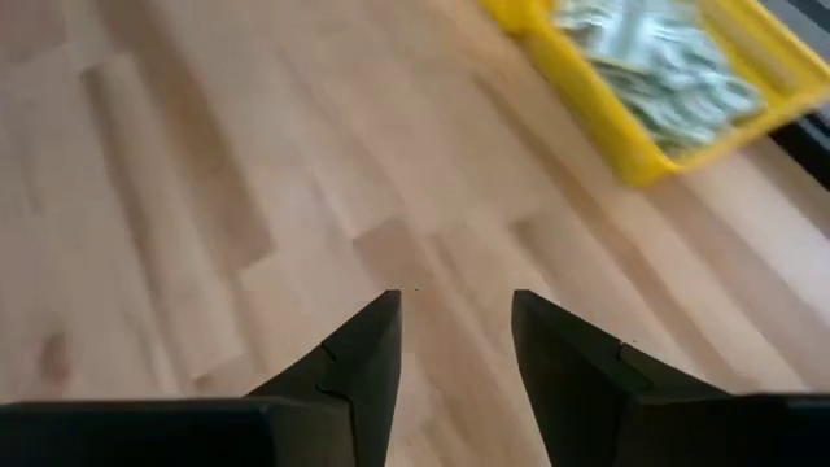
What is the two-direction offset between the gripper axis and the yellow bin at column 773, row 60?
[1] right 19.3 centimetres; up 6.6 centimetres [2] left 19.3 centimetres; down 6.6 centimetres [3] left 19.3 centimetres; up 6.6 centimetres [4] right 19.3 centimetres; down 6.6 centimetres
1

How deep is the yellow bin relative to the fingertips, in the gripper's pointing direction?
[1] 16.9 centimetres [2] 11.9 centimetres
1

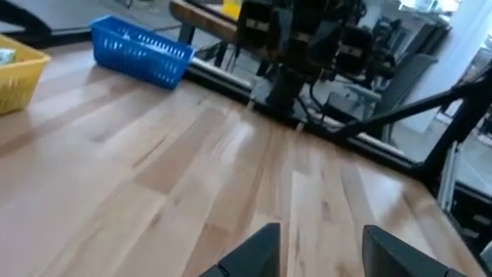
What is the two-direction offset between the gripper axis and the yellow bin at column 0, row 86?
[1] left 27.8 centimetres; up 4.0 centimetres [2] right 27.8 centimetres; down 4.0 centimetres [3] right 27.8 centimetres; up 4.0 centimetres [4] left 27.8 centimetres; down 4.0 centimetres
1

How deep is the yellow bin at column 0, row 86 relative to the fingertips, in the gripper's pointing direction?
[1] 12.2 centimetres [2] 21.3 centimetres [3] 7.0 centimetres
2

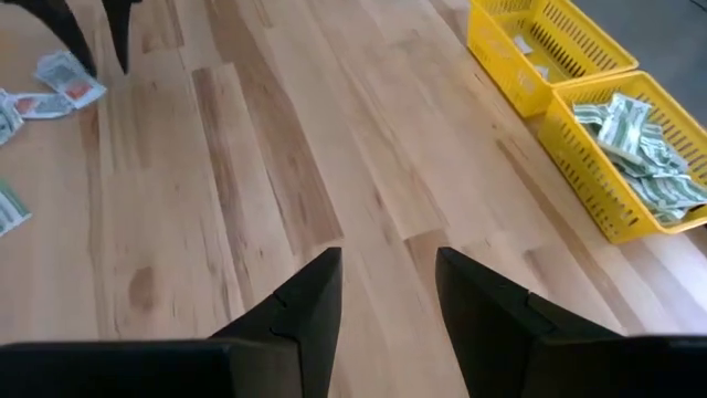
What is the two-direction offset between the gripper axis and the yellow bin at column 580, row 54?
[1] right 23.1 centimetres; up 6.9 centimetres [2] right 23.1 centimetres; down 6.9 centimetres [3] left 23.1 centimetres; up 6.9 centimetres [4] left 23.1 centimetres; down 6.9 centimetres
1

How deep is the yellow bin at column 580, row 54 relative to the fingertips, in the gripper's pointing direction?
[1] 7.0 centimetres [2] 72.2 centimetres [3] 33.1 centimetres [4] 15.2 centimetres
3

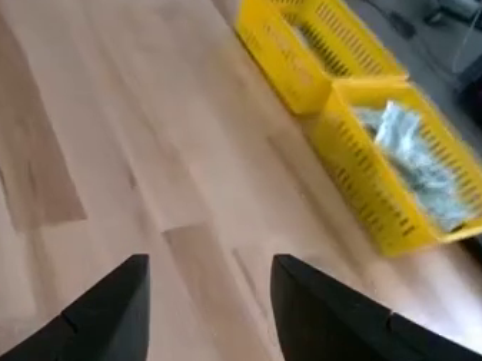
How deep is the yellow bin at column 391, row 215 relative to the fingertips, in the gripper's pointing direction?
[1] 22.5 centimetres [2] 5.0 centimetres [3] 10.6 centimetres
1

